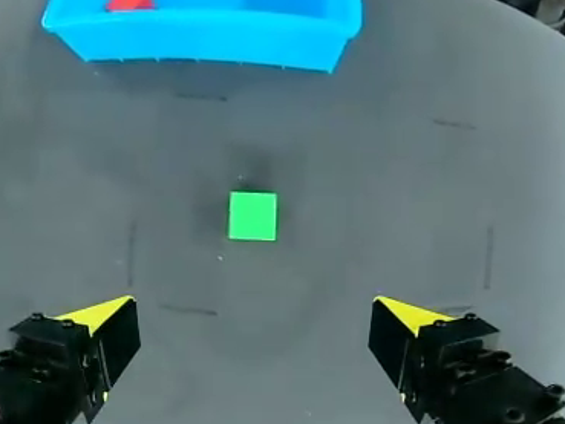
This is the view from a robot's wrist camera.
### So the gripper opens to 1.2 centimetres. Is the small green cube @ <250, 215> too wide for it? True or false?
true

### To put the small green cube @ <250, 215> at the blue plastic box @ <241, 40>, which way in the frame must it move? Answer with up or down.
up

